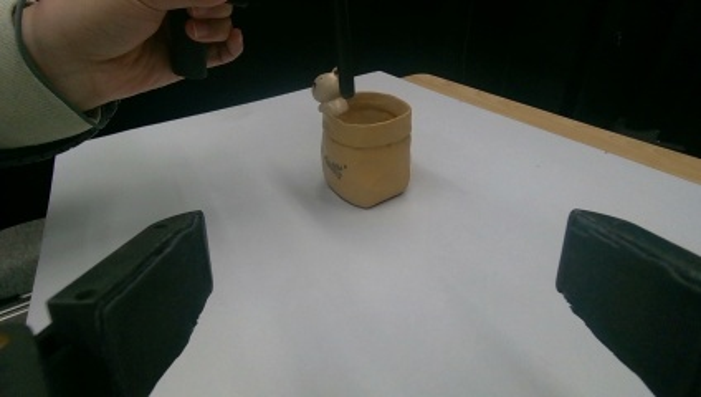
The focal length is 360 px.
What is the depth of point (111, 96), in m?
0.251
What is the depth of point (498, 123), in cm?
44.0
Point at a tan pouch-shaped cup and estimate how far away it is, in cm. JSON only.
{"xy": [366, 141], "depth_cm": 27.5}
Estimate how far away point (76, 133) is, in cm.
26.1
